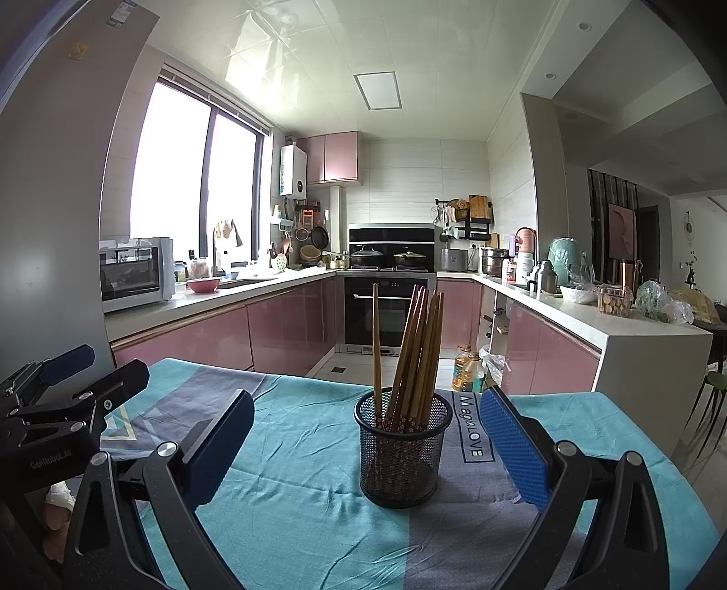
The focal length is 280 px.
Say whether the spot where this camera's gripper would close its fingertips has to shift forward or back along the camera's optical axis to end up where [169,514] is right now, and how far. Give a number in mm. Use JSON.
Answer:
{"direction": "back", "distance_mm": 90}

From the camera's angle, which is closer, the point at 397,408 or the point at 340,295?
the point at 397,408

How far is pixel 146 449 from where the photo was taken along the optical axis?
24.8cm

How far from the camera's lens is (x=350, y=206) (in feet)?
9.669

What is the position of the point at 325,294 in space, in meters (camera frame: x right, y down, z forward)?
(-0.353, -0.178, 2.427)

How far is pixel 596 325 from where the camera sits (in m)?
0.541

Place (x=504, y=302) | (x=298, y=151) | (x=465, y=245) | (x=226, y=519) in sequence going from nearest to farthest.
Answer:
(x=226, y=519) → (x=504, y=302) → (x=298, y=151) → (x=465, y=245)

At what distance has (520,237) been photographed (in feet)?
5.225

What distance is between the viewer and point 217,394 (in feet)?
1.382

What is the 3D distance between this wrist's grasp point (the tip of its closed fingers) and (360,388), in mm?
333

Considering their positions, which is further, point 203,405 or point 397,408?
point 203,405

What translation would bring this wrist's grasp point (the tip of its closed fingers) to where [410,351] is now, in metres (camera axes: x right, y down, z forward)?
(0.045, 0.001, 0.154)

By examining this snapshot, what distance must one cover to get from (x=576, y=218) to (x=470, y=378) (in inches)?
97.49

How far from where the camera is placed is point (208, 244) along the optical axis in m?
1.759

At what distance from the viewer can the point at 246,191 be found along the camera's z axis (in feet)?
7.149

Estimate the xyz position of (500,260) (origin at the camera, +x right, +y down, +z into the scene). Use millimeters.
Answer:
(1049, -418, 1959)

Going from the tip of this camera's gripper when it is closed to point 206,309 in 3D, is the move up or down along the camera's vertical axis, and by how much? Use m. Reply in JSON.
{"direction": "up", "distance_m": 0.057}

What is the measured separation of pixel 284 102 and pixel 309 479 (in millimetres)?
2550

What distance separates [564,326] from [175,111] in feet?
7.661

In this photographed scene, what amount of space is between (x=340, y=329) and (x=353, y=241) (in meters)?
0.964

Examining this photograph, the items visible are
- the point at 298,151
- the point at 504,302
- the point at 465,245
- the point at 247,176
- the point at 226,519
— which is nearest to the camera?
the point at 226,519

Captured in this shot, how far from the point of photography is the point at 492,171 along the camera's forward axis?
2.440 m

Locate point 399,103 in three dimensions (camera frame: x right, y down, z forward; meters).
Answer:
(0.287, -1.806, 1.870)

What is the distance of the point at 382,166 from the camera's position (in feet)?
9.105

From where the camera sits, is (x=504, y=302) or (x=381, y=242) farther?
(x=381, y=242)

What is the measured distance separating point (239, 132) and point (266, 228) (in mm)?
966

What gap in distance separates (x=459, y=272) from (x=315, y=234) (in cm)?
157.2
